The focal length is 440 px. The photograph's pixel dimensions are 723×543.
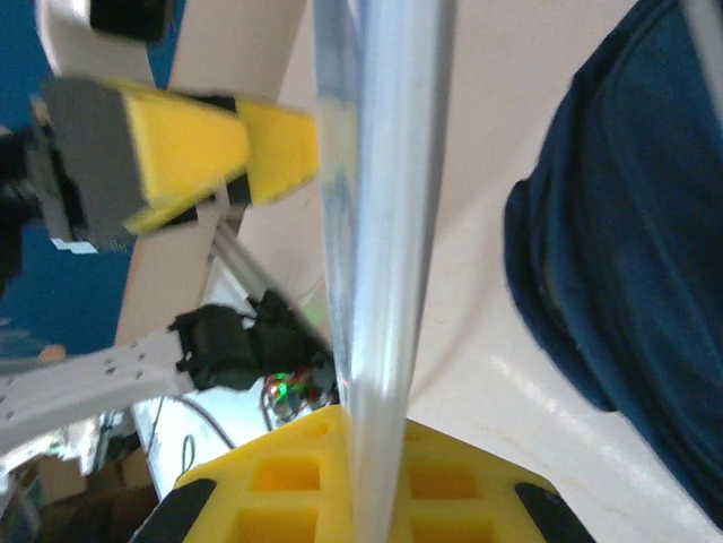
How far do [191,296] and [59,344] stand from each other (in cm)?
21.6

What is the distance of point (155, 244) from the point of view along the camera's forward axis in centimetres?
72.6

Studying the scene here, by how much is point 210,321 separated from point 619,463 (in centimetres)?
38.0

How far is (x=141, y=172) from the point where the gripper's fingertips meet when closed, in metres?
0.111

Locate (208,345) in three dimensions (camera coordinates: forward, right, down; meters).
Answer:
(0.451, -0.153, 0.077)

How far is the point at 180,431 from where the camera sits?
0.819m

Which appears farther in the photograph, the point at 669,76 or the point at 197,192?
the point at 669,76

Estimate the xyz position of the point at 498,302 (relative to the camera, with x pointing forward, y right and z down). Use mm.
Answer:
(355, 113, 26)

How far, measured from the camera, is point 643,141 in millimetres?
212

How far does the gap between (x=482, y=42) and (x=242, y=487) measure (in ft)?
1.341

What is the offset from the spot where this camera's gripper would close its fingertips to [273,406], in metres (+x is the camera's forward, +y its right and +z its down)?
(0.480, -0.110, 0.143)

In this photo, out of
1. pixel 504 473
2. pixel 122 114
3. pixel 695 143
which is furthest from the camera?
pixel 695 143

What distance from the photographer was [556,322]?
26.6cm

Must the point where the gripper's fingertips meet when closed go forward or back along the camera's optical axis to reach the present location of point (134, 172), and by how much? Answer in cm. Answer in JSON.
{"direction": "forward", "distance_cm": 5.2}

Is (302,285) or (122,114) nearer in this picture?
(122,114)

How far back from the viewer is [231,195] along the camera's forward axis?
24.7cm

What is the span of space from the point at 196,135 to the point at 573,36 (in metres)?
0.300

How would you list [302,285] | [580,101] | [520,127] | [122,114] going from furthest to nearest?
1. [302,285]
2. [520,127]
3. [580,101]
4. [122,114]

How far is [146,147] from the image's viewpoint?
0.142 metres

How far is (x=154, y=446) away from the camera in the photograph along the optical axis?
0.926 metres

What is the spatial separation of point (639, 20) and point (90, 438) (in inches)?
57.34

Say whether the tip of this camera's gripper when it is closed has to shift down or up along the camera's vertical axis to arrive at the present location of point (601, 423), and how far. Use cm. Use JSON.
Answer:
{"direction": "down", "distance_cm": 6.9}

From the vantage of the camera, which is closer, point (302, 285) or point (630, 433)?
point (630, 433)

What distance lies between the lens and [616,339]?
0.228 metres

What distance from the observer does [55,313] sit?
2.149ft

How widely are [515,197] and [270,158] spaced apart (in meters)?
0.163

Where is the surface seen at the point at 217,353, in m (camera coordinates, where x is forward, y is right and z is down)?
(0.450, -0.143, 0.085)
